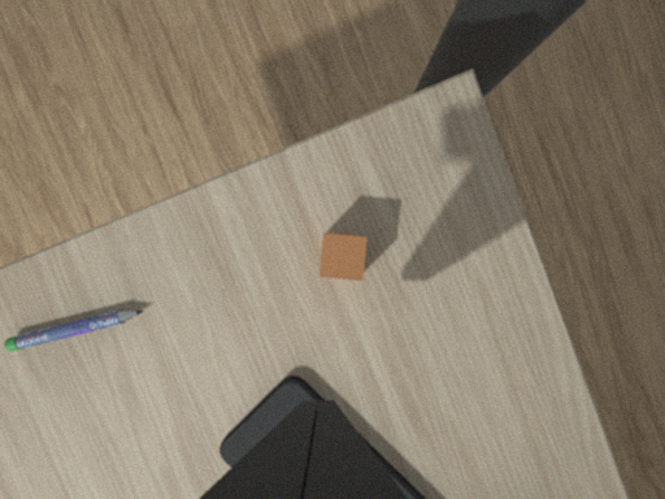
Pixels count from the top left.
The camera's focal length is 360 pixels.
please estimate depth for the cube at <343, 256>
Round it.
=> 7 inches
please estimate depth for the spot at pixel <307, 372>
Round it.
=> 8 inches
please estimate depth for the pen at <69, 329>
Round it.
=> 8 inches
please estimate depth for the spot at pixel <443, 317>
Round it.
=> 8 inches
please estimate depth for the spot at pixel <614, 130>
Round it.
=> 40 inches
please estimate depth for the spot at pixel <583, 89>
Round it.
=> 40 inches
